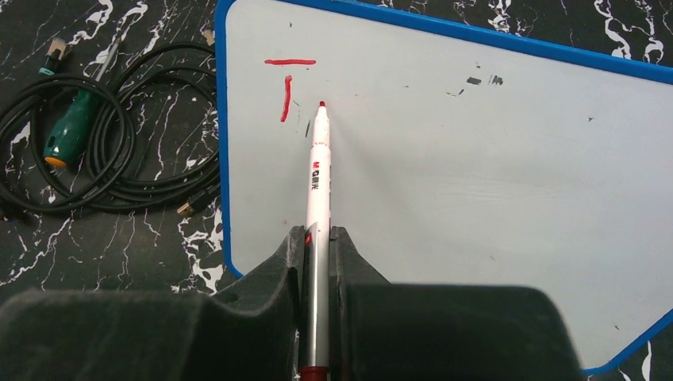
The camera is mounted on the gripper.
**farther from camera: the marker at (319,171) than the whiteboard at (476,175)? Return a boolean.**
false

**What depth does the camera see the spot at pixel (325,206) at?**
roughly 0.141 metres

**Camera distance of the spot at pixel (451,191)?**
roughly 0.197 metres

**Say how far the whiteboard at (476,175) is from the marker at (319,171).**
roughly 0.092 metres

**closer to camera: the spot at pixel (280,274) or the spot at pixel (641,294)?**
the spot at pixel (280,274)

